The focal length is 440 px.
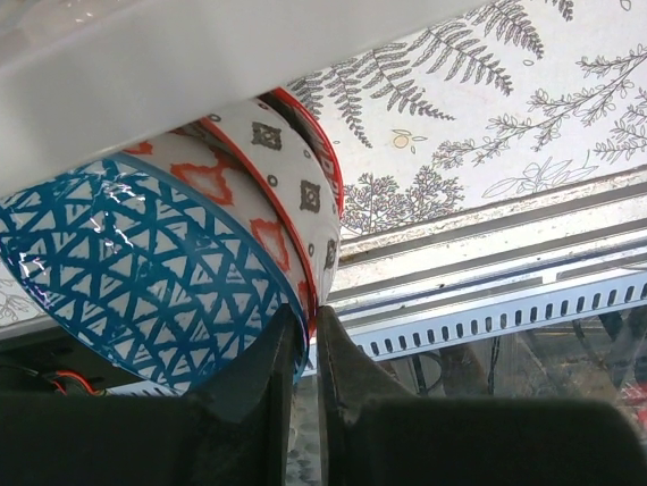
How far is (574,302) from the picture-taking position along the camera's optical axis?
12.93 inches

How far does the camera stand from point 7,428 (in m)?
0.03

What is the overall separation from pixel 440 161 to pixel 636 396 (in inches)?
14.26

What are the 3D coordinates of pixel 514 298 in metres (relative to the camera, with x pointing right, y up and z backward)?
(0.139, -0.040, -0.320)

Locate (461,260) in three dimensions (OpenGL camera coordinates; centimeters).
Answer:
(9.1, -1.2, -29.4)

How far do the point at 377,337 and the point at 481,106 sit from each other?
0.615 ft

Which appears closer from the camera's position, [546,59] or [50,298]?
[50,298]

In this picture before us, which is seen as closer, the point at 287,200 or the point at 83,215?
the point at 287,200

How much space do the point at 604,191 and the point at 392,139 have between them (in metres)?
0.14

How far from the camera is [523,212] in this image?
271 mm

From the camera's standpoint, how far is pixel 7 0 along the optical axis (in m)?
0.11

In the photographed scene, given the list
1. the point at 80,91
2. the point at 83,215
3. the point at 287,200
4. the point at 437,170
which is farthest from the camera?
the point at 437,170

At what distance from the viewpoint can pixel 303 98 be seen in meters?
0.22

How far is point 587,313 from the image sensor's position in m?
0.34

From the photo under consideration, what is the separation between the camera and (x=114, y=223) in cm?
16.7

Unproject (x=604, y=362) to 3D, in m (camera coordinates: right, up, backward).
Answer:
(0.247, -0.105, -0.385)

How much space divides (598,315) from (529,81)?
0.21 meters

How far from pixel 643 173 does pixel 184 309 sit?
26.3cm

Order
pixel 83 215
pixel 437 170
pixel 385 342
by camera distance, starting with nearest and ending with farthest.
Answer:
pixel 83 215, pixel 437 170, pixel 385 342

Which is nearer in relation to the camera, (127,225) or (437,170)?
(127,225)

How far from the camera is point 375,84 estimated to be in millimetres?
214

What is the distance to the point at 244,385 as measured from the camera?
0.08 metres

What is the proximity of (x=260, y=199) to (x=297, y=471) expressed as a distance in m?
0.46
